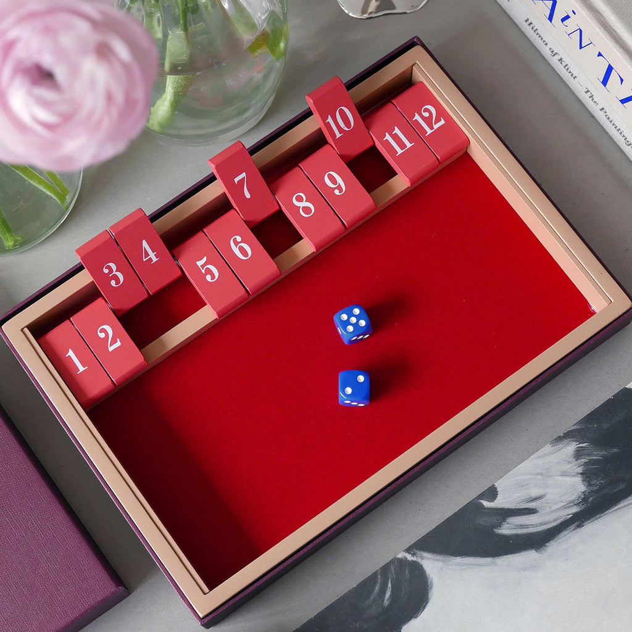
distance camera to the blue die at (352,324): 57.3 cm
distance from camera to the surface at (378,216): 60.5 cm
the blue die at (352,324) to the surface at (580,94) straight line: 18.3 cm
